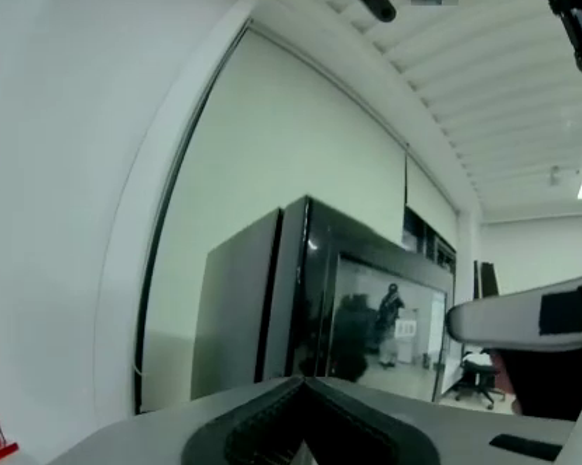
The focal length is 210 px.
In camera coordinates, the spot at pixel <119, 321> has a depth of 467 mm.
Going straight from the spot at pixel <424, 322> to the spot at pixel <434, 130> covers 2508 mm.
The spot at pixel <424, 322> has a depth from the camera of 247 mm.
The depth of the spot at pixel <278, 146> is 1131 mm.
Measured from the camera, the spot at pixel <434, 130> is 1971 mm away.
In camera coordinates, the spot at pixel <232, 114> has a depth of 1005 mm.
Taking depth into account, the spot at pixel <232, 114> and the spot at pixel <422, 230> are 2377 mm apart.
The camera is separated from the spot at pixel <422, 230> by 2352 mm.
